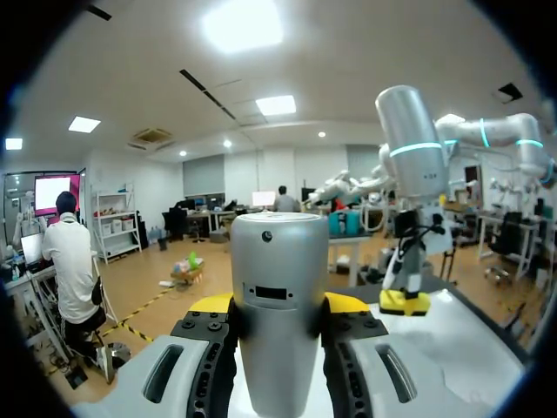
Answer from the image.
I need to know: is the spot at pixel (x=343, y=232) nearer the camera than the probe at pixel (x=278, y=295) is? -> No
From this vantage point, how far off is the spot at pixel (x=343, y=236)? [m] Number only. -> 1.31
From the camera, how far is the spot at pixel (x=140, y=232)? [m] Number only. -> 3.69
